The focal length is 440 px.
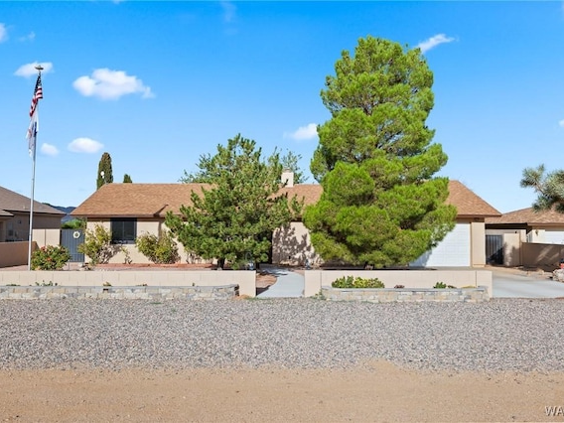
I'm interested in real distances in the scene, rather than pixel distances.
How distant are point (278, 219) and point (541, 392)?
34.8 feet

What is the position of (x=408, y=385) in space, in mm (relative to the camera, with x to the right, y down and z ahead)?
(1733, 2385, 6043)

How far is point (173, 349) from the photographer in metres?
7.57

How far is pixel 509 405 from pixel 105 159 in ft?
131

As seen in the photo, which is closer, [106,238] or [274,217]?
[274,217]

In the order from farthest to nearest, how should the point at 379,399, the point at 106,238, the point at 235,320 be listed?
1. the point at 106,238
2. the point at 235,320
3. the point at 379,399

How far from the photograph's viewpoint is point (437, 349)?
774 cm

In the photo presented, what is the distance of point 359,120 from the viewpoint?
14127mm

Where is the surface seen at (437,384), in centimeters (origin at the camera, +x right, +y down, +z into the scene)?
(215, 239, 609)

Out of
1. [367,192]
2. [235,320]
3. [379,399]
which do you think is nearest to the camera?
[379,399]

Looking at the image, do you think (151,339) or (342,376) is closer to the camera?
(342,376)

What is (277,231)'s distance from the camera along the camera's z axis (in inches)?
867

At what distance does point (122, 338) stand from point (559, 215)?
26.2m

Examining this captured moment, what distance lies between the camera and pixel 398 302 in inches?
481

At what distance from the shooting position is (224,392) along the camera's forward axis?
572 cm

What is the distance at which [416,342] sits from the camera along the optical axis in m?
8.17

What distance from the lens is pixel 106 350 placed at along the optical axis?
7530 mm

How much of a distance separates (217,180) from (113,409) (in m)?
10.8

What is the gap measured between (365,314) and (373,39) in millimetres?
9470

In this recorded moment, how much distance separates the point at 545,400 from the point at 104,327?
7854 millimetres

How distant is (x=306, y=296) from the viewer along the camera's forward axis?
13.0 meters

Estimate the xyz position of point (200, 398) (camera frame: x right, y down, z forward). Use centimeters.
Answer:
(-102, 234, 552)

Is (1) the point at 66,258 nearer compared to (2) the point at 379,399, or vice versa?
(2) the point at 379,399
